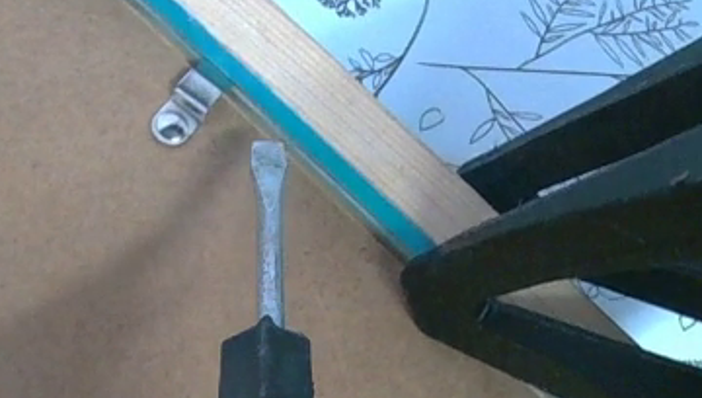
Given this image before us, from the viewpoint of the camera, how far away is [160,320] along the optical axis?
0.145 m

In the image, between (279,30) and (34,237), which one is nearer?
(34,237)

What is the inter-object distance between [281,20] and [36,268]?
0.218ft

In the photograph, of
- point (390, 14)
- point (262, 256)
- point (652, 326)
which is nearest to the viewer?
point (262, 256)

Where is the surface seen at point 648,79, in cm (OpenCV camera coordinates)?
(4.7, -1.9, 14.4)

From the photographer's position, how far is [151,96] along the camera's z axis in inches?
6.31

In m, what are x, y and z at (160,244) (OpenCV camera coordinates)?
(-0.035, 0.008, 0.150)

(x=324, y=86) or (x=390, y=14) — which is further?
(x=390, y=14)

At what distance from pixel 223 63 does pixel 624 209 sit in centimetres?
8.1

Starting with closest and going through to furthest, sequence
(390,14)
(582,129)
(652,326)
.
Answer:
(582,129), (652,326), (390,14)

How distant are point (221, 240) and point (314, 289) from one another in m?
0.020

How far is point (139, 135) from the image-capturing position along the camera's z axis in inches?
6.16

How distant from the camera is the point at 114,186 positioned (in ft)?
0.496

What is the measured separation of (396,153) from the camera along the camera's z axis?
0.163m

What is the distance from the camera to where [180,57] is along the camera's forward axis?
16.5 cm

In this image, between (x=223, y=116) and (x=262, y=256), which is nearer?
(x=262, y=256)

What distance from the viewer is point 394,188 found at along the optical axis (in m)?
0.160

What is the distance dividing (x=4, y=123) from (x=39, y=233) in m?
0.022

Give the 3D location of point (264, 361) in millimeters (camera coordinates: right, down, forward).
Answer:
(-11, 20, 103)

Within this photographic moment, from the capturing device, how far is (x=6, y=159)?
14.6cm

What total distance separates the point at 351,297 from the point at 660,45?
0.109 metres

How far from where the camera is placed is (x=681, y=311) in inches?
6.27

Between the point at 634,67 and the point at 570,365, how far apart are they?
0.097 meters
